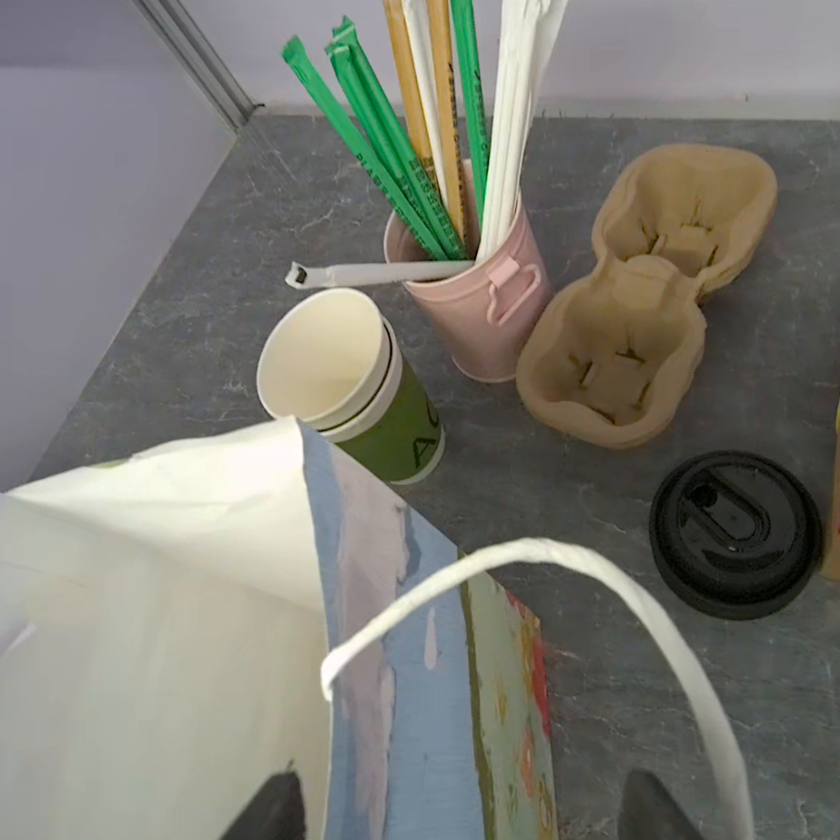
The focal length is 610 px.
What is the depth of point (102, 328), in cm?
74.4
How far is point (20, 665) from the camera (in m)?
0.191
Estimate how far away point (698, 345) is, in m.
0.360
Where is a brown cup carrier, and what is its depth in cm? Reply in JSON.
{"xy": [615, 345], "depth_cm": 41.9}
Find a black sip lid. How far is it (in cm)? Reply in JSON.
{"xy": [736, 534], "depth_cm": 33.7}
